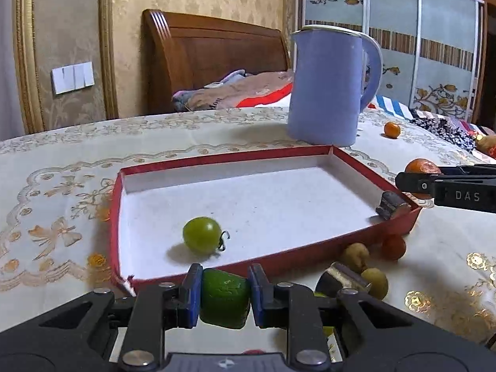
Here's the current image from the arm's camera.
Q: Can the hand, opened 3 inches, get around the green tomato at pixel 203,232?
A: yes
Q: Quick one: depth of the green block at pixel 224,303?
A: 4.9 inches
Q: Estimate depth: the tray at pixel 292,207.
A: 13.5 inches
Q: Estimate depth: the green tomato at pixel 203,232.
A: 10.2 inches
